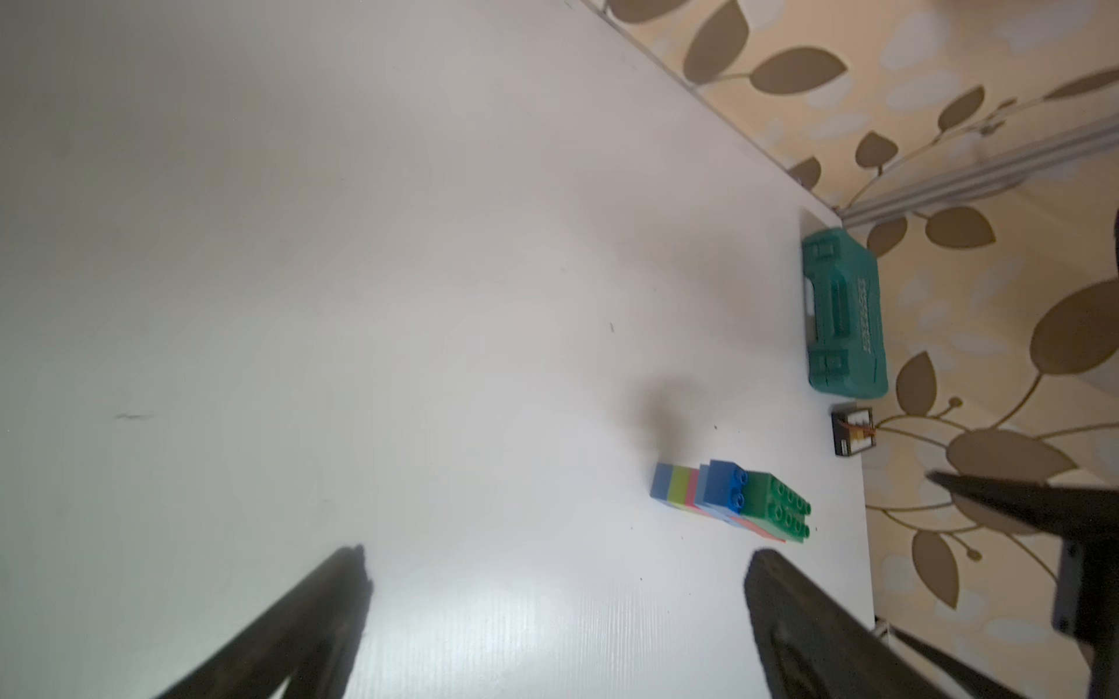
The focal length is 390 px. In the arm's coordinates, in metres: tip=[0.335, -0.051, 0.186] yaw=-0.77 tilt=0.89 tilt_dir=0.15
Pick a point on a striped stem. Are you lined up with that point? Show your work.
Striped stem: pixel (674, 493)
Where the gripper would land if lowered straight down: (382, 486)
Error right in the picture ≈ 0.242 m
Error up in the picture ≈ -0.021 m
Picture right, in the arm's axes = (cos(yaw), sin(yaw)) = (cos(-0.77), sin(-0.77)) = (0.718, -0.696)
Picture up, in the arm's axes = (-sin(yaw), cos(yaw)) = (0.696, 0.718)
Move = error right × picture right + error up × picture up = 0.242 × (0.718, -0.696) + (-0.021) × (0.696, 0.718) = (0.159, -0.184) m
Goal = tip + move = (0.335, -0.051) + (0.159, -0.184) = (0.494, -0.235) m
Length of the move = √(0.159² + (-0.184)²) = 0.243 m
Lined up (within 0.02 m)? 0.243 ≥ 0.02, so no
